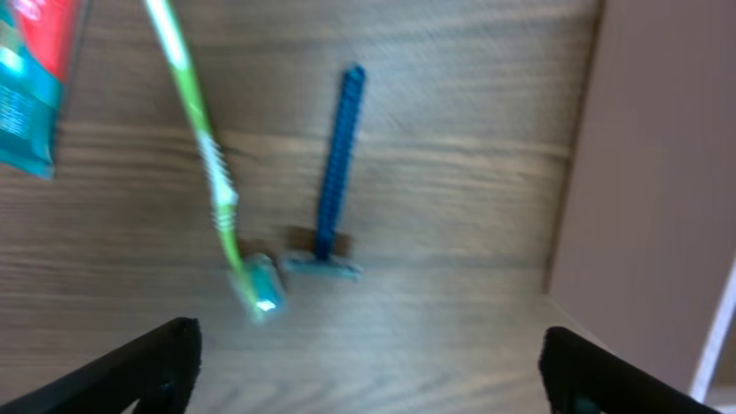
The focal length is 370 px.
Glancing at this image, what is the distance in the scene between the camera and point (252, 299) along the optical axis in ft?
0.705

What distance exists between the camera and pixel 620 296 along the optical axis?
0.189 metres

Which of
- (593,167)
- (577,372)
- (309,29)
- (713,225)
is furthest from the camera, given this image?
(593,167)

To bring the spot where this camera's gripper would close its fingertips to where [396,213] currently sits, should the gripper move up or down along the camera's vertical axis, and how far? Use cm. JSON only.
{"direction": "up", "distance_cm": 3.1}

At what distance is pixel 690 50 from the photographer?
0.155 meters

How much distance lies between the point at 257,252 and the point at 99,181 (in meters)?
0.089

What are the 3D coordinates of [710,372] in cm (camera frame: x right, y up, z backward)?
(13.9, -6.7, -15.1)

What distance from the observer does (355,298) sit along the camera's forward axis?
0.769ft

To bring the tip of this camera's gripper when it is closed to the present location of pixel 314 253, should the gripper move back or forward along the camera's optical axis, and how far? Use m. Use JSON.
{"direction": "forward", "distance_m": 0.125}

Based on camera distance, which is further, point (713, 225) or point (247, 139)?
point (247, 139)

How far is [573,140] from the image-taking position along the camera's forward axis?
0.227 m

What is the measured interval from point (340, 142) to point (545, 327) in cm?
19.5

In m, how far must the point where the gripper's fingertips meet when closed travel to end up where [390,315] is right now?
0.151

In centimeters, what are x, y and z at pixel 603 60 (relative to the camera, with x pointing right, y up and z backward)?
(12.8, 8.1, -20.2)

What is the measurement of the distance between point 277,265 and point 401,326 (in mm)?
91

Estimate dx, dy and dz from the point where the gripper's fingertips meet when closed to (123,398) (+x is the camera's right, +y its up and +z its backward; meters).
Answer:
(-0.044, -0.001, 0.027)

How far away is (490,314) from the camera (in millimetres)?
253

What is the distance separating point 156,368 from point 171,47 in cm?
15.4

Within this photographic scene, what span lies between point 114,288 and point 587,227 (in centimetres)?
27.2

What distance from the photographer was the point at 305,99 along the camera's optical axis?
197mm

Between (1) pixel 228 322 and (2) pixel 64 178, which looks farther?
(1) pixel 228 322

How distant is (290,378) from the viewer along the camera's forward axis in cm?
24.3

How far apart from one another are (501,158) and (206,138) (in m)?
0.166

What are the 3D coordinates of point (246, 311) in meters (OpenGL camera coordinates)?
(-0.074, -0.062, -0.225)

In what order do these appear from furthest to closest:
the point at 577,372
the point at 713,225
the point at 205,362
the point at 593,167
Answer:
1. the point at 205,362
2. the point at 593,167
3. the point at 713,225
4. the point at 577,372

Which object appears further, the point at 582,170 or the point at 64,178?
the point at 582,170

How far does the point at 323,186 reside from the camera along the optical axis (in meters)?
0.211
